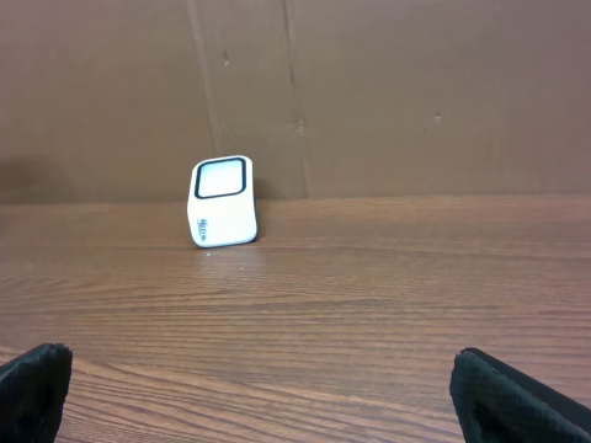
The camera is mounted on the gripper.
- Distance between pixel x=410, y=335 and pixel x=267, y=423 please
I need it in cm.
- 14.5 centimeters.
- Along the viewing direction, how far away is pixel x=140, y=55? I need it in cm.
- 61.1 centimeters.
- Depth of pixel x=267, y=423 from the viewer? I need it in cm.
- 29.0 centimeters.
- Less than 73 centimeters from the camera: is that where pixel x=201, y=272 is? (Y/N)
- Y.
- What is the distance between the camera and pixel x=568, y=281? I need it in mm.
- 399 millimeters.
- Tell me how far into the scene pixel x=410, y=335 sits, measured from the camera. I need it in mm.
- 355 millimeters.
